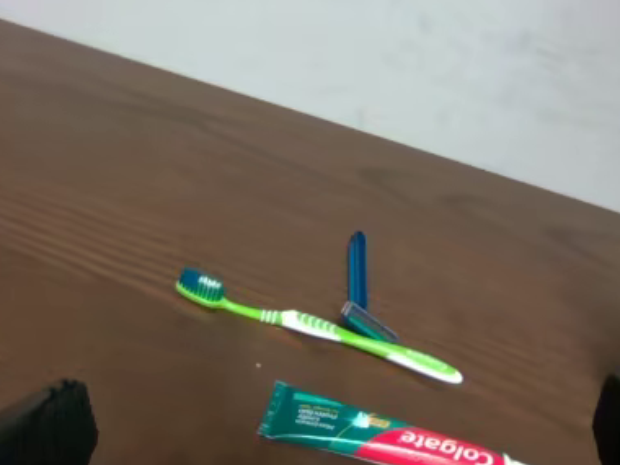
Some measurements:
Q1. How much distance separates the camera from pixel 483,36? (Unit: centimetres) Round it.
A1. approx. 53 centimetres

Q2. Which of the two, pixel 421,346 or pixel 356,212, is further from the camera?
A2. pixel 356,212

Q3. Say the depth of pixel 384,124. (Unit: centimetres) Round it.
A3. approx. 60 centimetres

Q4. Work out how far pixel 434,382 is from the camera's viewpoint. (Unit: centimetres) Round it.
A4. approx. 32 centimetres

